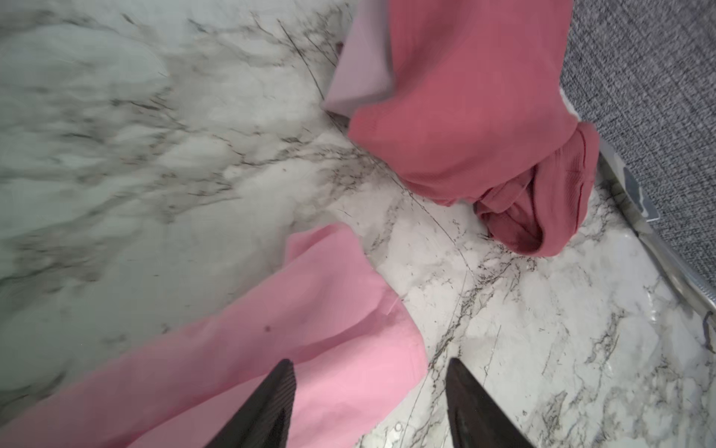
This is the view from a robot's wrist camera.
The depth of the pink cloth seen at column 279, row 341 is 14.6 cm.
The depth of pixel column 575, row 39 is 40.7 cm.
The depth of pixel column 398, row 106 is 15.7 cm.
The depth of pixel column 275, row 338 is 14.6 cm.
The depth of pixel column 98, row 115 is 16.4 cm.
The depth of pixel column 407, row 23 is 16.1 cm.
Between pixel column 182, row 305 and pixel column 458, row 427, the greater distance from the camera belongs to pixel column 182, row 305.
